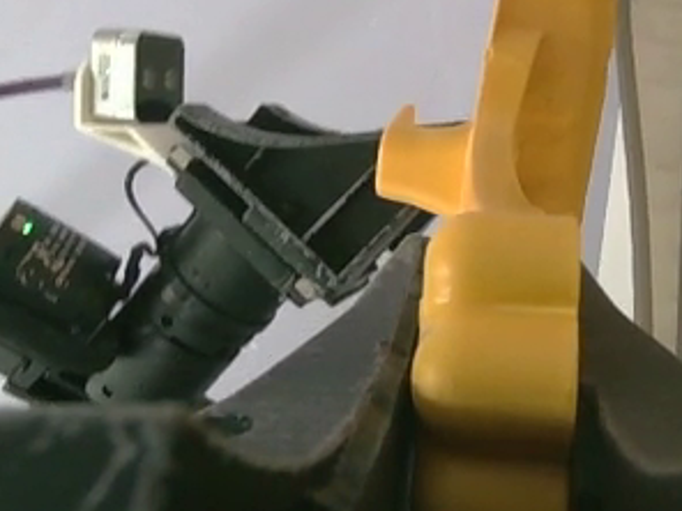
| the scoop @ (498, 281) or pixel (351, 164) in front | scoop @ (498, 281) |
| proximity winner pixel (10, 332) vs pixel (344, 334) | pixel (344, 334) |
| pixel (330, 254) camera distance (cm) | 38 |
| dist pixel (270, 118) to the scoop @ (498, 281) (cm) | 36 |
